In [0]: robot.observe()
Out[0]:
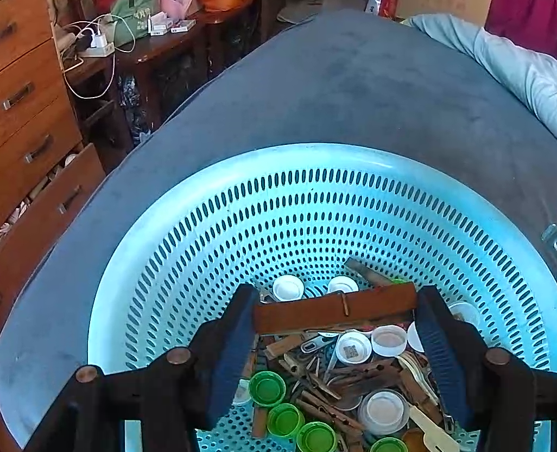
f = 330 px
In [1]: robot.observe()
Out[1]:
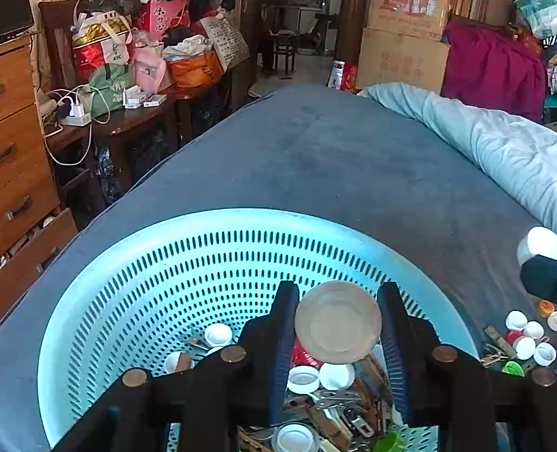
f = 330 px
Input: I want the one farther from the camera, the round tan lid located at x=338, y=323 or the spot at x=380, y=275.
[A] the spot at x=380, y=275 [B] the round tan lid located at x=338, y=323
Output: A
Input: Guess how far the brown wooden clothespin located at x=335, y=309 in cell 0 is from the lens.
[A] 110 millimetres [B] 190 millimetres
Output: A
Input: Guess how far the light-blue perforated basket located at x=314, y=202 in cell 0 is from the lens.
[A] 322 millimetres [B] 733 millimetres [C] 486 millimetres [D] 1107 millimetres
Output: A
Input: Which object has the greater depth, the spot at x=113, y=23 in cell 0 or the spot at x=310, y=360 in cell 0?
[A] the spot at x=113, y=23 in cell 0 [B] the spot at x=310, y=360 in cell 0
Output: A
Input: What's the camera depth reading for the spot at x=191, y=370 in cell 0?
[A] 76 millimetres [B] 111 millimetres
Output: A
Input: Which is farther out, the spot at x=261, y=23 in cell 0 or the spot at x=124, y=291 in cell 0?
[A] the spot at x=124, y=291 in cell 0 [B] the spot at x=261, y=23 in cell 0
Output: B
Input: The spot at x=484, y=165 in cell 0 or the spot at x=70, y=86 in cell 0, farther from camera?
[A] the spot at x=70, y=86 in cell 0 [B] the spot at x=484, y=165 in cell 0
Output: A
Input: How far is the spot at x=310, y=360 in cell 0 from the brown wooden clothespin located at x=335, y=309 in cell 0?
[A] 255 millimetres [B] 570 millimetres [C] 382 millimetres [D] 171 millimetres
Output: D
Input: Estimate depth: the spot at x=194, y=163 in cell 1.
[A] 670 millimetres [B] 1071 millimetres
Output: A
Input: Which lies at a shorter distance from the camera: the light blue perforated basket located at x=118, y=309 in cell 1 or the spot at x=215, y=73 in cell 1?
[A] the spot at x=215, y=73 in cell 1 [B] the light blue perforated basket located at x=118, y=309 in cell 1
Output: B
